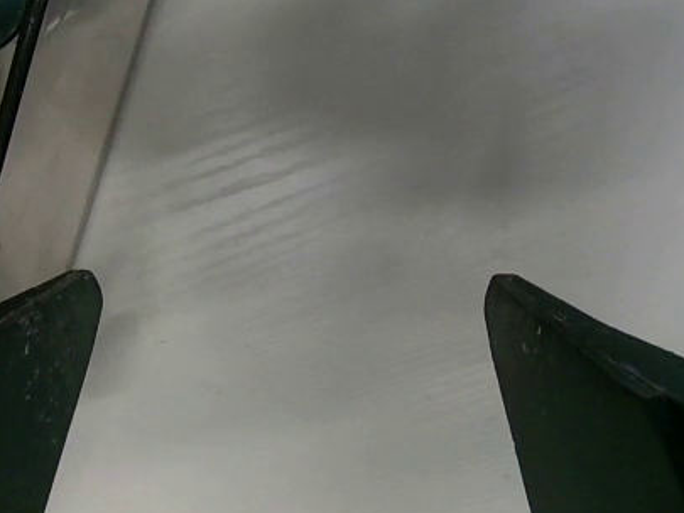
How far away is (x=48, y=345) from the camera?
123mm

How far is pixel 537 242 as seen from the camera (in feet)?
0.60

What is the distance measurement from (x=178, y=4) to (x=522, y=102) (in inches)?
3.43

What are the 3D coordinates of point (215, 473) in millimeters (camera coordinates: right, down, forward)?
(-45, 77, 238)

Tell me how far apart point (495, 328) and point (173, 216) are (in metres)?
0.09

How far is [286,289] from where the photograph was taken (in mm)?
195

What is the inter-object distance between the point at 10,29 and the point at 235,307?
0.10 metres

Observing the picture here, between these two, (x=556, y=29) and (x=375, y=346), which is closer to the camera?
(x=556, y=29)

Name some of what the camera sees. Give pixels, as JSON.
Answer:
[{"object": "clear-walled drawer", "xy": [95, 48]}]

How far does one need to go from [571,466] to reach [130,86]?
0.13 m

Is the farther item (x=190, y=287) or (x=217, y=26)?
(x=190, y=287)

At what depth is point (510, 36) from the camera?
154 millimetres

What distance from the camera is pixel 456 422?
0.22 meters

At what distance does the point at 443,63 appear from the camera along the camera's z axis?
158 millimetres

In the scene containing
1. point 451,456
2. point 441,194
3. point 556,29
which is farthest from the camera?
point 451,456

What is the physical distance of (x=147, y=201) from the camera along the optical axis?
0.18 meters

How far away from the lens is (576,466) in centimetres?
10.3

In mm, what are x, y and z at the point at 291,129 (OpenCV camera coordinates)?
(-13, -33, 168)
